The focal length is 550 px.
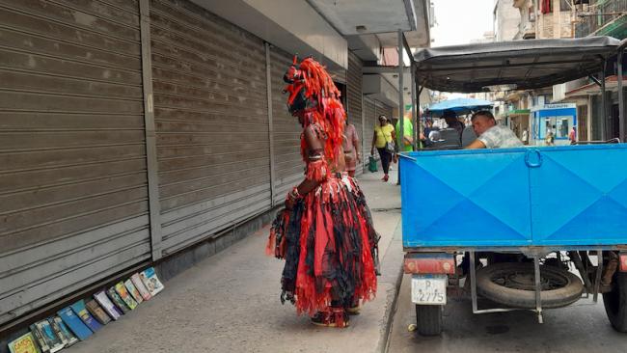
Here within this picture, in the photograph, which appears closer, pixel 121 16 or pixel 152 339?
pixel 152 339

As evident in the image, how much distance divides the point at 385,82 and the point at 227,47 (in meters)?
14.7

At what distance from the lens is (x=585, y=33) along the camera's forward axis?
86.7ft

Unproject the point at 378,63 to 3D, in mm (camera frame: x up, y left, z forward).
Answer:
(3941, -2264, 19266)

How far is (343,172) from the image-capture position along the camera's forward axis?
420cm

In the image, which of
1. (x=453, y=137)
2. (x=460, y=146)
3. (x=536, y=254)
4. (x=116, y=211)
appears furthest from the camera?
(x=453, y=137)

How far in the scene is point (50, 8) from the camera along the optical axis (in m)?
3.80

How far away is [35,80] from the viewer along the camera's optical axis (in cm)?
363

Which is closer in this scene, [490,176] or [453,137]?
[490,176]

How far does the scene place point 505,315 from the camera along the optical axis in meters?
4.77

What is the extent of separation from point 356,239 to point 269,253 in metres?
0.66

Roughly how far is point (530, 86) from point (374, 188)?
6609 mm

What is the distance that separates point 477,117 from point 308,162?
183cm

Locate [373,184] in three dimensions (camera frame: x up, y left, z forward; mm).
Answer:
(-213, -1569, 14422)

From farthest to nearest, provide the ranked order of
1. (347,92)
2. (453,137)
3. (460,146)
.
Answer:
(347,92)
(453,137)
(460,146)

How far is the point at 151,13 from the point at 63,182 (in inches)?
83.9

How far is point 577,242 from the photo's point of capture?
3670 millimetres

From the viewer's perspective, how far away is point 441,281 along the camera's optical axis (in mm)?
3789

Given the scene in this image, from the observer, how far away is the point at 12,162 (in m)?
3.41

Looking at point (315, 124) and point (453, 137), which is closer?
point (315, 124)

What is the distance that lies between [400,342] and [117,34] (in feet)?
11.2

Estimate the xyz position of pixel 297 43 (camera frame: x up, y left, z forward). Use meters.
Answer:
(2.18, 0.26, 9.12)

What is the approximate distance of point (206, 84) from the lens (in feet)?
21.1
